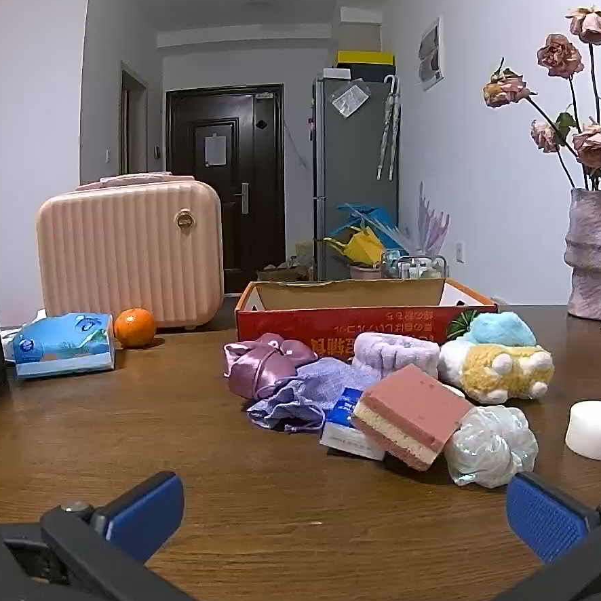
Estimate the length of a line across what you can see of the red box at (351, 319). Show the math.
True size: about 27.0 cm
Edge pixels: (237, 321), (454, 318)
Size in pixels = sqrt((454 - 237)^2 + (321 - 318)^2) = 217 px
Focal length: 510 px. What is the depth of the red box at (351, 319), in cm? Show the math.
Distance = focal length * true size / size in pixels = 510 * 27.0 / 217 = 63.5 cm
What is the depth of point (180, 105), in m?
4.515
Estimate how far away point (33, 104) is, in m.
2.385
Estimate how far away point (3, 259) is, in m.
2.628
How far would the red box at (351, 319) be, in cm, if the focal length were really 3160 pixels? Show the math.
Distance = focal length * true size / size in pixels = 3160 * 27.0 / 217 = 393.2 cm
